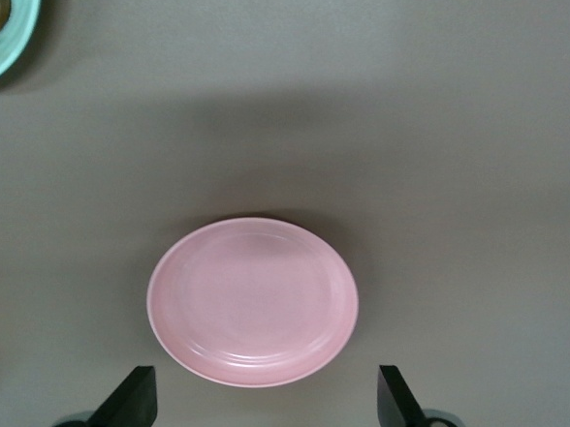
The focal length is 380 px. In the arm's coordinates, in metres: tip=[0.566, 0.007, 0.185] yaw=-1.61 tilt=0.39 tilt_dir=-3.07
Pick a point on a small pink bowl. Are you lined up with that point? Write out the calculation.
Small pink bowl: at (253, 299)
Going straight down, the gripper lands at: (268, 203)
Offset right in the picture ≈ -0.020 m
Offset up in the picture ≈ -0.100 m
Picture right, in the arm's axes = (cos(yaw), sin(yaw)) = (cos(-1.61), sin(-1.61)) = (-0.039, -0.999)
Picture up, in the arm's axes = (-sin(yaw), cos(yaw)) = (0.999, -0.039)
Move = offset right · picture right + offset up · picture up = -0.020 · (-0.039, -0.999) + (-0.100) · (0.999, -0.039) = (-0.099, 0.024) m
Target = tip + move = (0.566, 0.007) + (-0.099, 0.024) = (0.467, 0.031) m
Length of the move = √((-0.099)² + 0.024²) = 0.102 m
Lined up (within 0.02 m)? 0.102 ≥ 0.02, so no
